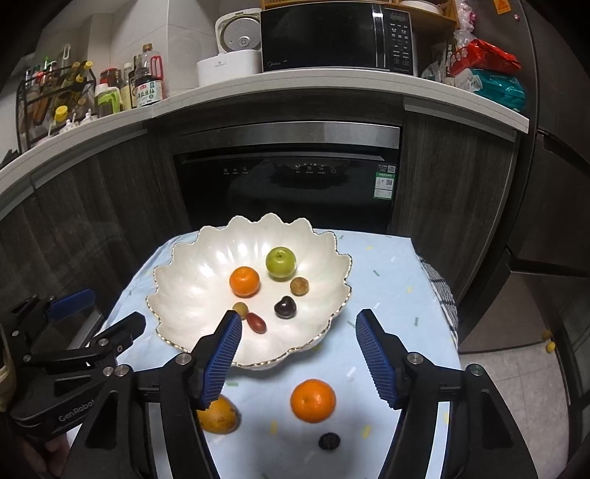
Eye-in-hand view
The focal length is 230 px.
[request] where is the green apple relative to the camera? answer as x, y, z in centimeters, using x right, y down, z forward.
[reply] (-2.5, 1.5, 33.7)
